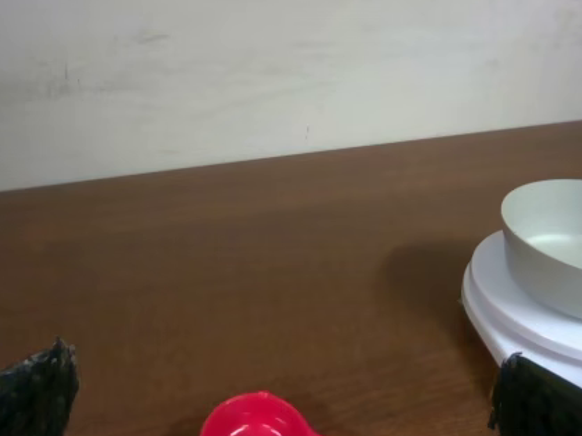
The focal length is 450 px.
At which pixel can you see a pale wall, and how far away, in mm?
[263, 52], 568 mm

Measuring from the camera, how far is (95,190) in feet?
1.89

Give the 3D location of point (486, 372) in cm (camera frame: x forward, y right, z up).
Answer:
(29.8, 13.1, -10.3)

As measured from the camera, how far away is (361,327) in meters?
0.34

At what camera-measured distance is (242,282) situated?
15.69 inches

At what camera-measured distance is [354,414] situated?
278 millimetres

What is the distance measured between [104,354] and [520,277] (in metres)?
0.30

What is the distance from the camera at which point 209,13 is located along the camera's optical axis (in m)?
0.54

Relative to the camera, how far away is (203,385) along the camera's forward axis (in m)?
0.30

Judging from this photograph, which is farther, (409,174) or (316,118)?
(316,118)

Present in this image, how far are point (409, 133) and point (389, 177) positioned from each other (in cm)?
13.1

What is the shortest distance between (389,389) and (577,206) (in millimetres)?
200

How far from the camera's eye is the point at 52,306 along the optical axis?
38.8cm

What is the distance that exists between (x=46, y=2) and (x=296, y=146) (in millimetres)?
343

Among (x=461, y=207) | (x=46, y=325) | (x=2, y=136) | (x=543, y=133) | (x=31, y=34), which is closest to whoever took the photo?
(x=46, y=325)

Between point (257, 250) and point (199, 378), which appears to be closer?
point (199, 378)

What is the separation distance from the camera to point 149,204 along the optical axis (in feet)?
1.75

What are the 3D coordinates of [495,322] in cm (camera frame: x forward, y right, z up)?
(30.2, 13.8, -7.1)
